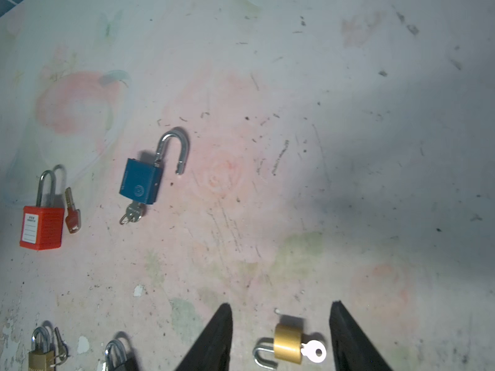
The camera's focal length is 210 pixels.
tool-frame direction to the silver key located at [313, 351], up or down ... down
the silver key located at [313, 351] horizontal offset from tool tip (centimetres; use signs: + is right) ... +3
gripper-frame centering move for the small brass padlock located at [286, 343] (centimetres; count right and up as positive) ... +1, -7
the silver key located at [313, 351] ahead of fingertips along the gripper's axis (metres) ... 0.02
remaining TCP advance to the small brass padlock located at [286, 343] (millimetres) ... 26
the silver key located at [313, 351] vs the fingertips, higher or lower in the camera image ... lower
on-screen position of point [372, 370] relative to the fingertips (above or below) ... below
